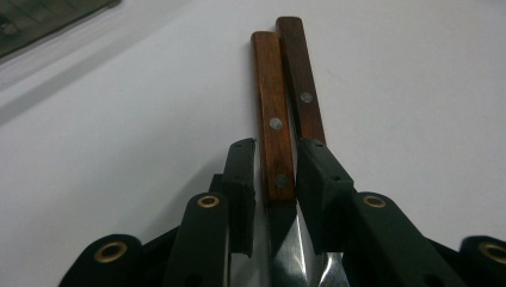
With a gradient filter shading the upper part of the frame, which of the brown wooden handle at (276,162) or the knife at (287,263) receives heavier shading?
The brown wooden handle.

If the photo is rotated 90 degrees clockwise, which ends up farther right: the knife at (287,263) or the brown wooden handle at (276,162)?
The brown wooden handle.

